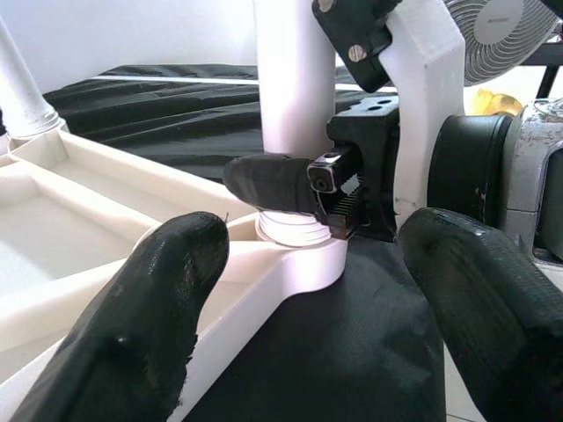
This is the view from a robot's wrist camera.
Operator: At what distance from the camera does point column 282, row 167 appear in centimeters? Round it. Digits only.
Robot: 15
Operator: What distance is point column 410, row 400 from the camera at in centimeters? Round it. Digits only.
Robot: 16
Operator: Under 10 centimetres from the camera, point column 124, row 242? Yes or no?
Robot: no
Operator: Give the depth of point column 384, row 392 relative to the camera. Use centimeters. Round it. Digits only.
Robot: 16
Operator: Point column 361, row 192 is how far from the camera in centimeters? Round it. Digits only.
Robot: 14
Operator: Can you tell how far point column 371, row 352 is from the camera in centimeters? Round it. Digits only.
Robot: 18
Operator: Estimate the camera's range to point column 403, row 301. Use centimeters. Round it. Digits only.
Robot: 20
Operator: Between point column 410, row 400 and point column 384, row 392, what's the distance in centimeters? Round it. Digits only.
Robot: 1
